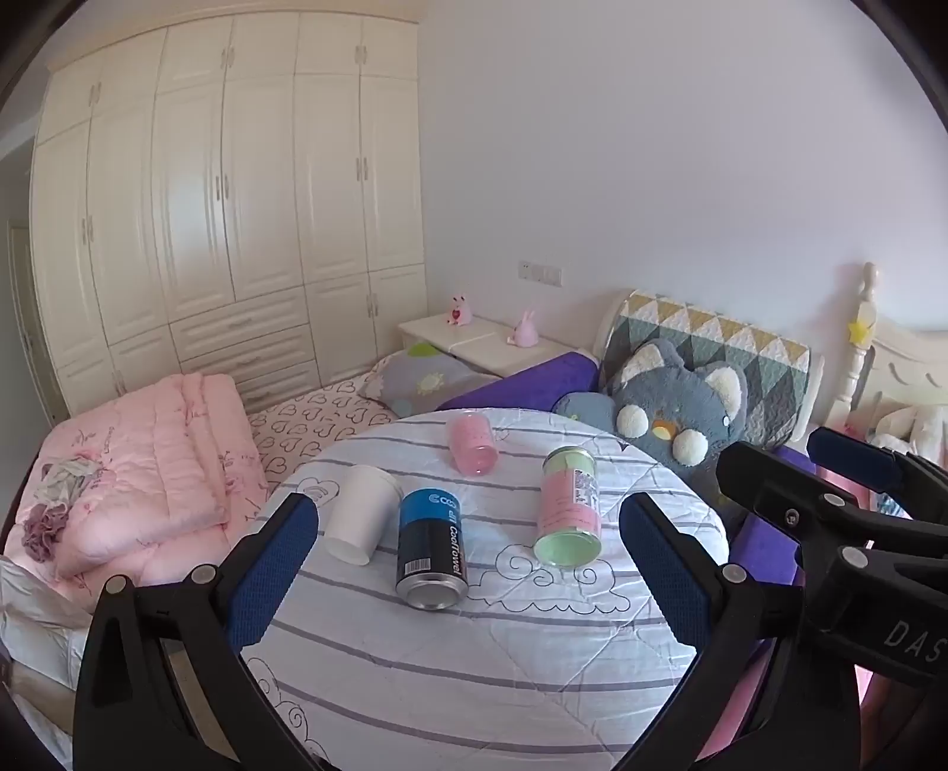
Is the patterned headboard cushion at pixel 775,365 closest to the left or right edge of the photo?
Right
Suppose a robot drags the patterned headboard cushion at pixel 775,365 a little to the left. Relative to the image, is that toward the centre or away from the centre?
Toward the centre
